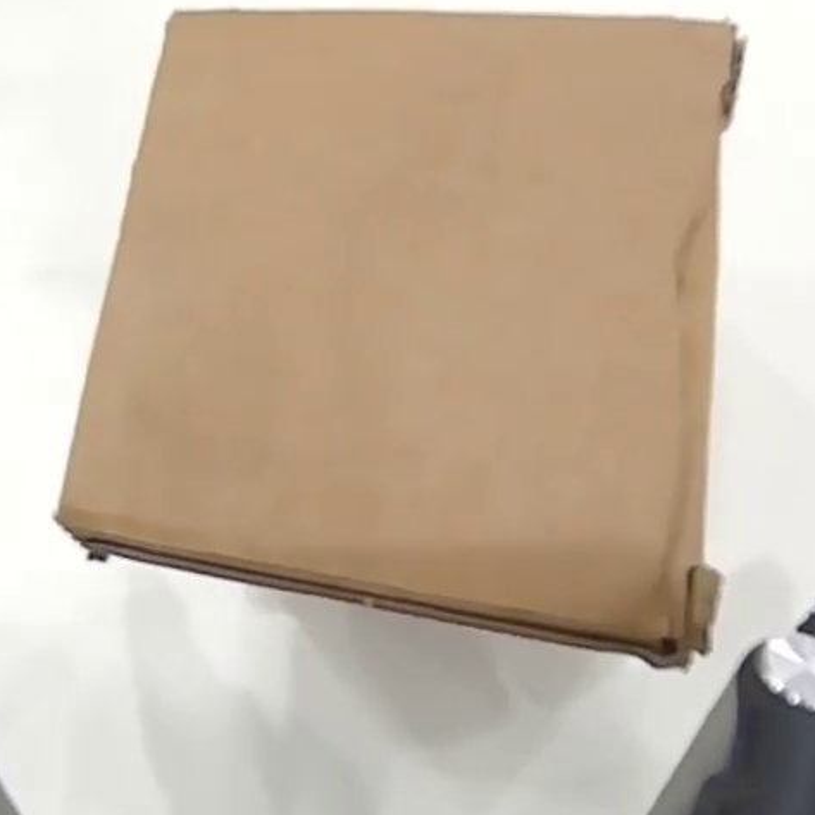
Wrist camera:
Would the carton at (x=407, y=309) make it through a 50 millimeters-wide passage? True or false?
False

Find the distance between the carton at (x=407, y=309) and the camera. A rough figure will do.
11 centimeters

